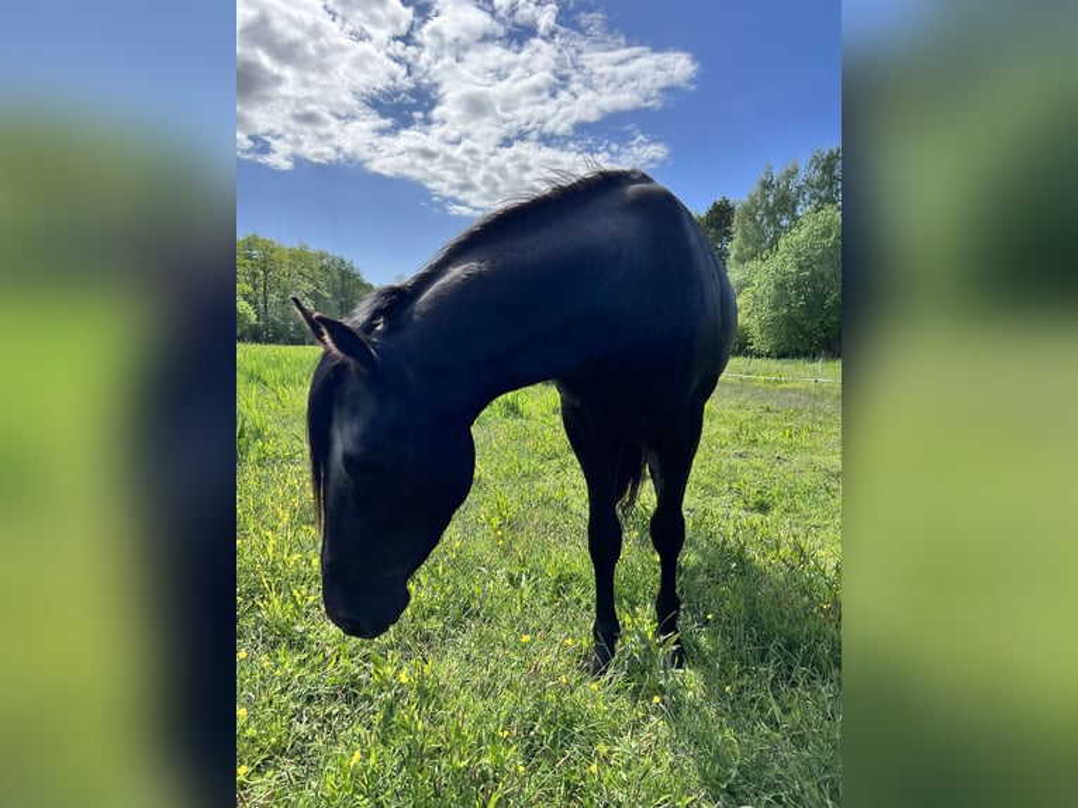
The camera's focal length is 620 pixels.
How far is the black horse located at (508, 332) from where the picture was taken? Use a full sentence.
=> The black horse located at (508, 332) lies at roughly 1720 millimeters from the camera.
